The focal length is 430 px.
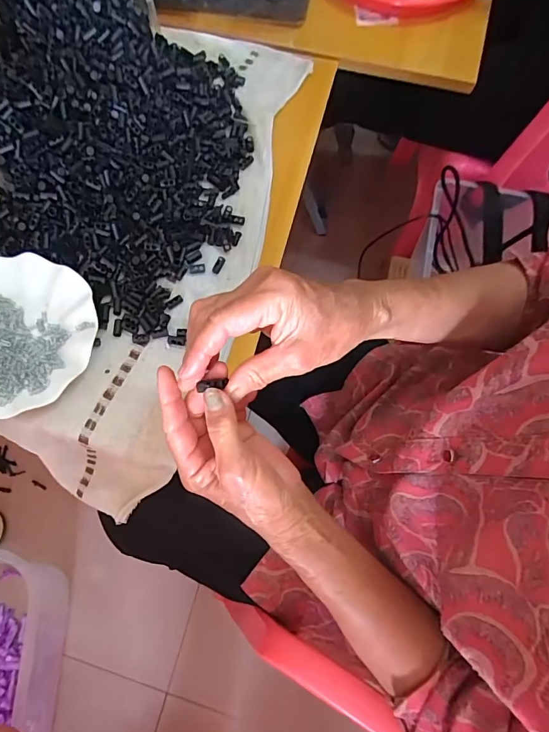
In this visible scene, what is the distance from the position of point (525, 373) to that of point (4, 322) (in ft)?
1.542

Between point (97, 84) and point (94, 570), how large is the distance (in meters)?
0.832

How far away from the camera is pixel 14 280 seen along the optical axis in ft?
1.456

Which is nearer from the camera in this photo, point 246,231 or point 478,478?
point 478,478

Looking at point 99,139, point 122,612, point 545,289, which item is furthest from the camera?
point 122,612

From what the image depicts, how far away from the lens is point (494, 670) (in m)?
0.241

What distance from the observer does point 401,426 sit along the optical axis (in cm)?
42.5

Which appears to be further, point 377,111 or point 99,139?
point 377,111

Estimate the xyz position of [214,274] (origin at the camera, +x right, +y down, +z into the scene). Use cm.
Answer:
(-7.6, -9.8, 49.2)

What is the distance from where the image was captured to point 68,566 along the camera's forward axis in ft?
2.560

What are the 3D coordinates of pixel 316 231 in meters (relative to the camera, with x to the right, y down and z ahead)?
(0.084, -0.324, 1.156)

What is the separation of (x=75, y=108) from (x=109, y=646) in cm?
87.5

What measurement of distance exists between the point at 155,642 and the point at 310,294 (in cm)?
81.0

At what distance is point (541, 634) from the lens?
246mm

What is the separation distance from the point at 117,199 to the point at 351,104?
1.689ft

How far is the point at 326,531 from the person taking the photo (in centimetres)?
33.5

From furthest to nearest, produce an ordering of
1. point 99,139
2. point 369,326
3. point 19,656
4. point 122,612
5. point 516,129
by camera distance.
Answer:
point 516,129
point 122,612
point 19,656
point 99,139
point 369,326

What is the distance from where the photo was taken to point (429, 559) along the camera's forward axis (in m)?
0.359

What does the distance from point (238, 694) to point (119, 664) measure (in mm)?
235

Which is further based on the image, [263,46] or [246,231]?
[263,46]

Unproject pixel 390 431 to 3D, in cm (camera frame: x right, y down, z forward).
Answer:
(10.4, 6.8, 42.7)

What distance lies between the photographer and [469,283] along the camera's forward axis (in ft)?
1.237

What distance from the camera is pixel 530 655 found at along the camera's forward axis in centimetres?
24.1
